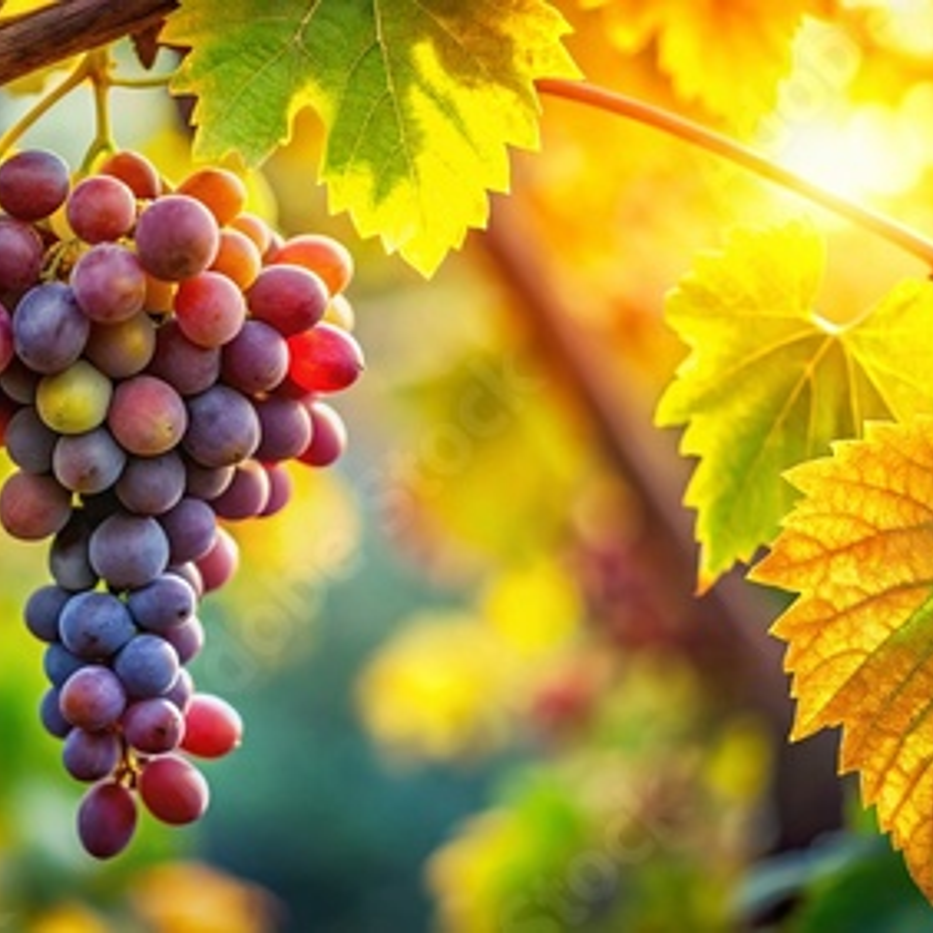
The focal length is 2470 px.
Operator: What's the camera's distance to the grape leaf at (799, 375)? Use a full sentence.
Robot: The camera is separated from the grape leaf at (799, 375) by 66.9 cm.
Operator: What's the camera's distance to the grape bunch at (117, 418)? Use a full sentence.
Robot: The camera is separated from the grape bunch at (117, 418) by 56.5 cm.
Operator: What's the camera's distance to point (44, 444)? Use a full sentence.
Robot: The camera is separated from point (44, 444) by 57.2 cm.
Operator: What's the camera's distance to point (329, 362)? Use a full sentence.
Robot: The camera is separated from point (329, 362) by 58.3 cm.
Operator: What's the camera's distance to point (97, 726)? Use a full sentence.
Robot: The camera is separated from point (97, 726) by 56.5 cm.
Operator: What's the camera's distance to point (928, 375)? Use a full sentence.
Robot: The camera is separated from point (928, 375) by 64.7 cm.
